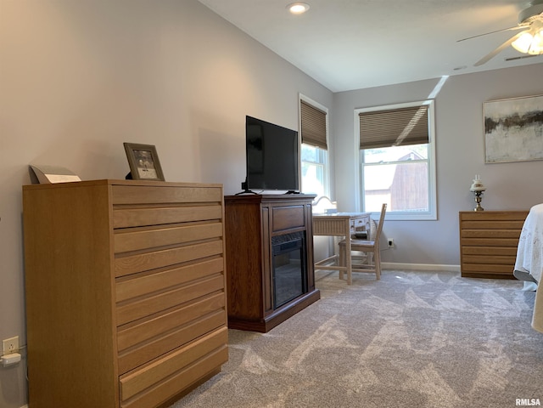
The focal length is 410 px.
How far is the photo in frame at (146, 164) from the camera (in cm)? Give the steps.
Endpoints: (126, 176), (164, 176)
Real size ≈ 21.0 cm
Size in the image = 164 − 126 = 38 px
Distance = focal length × real size ÷ size in the image = 410 × 21.0 ÷ 38 = 226.6 cm
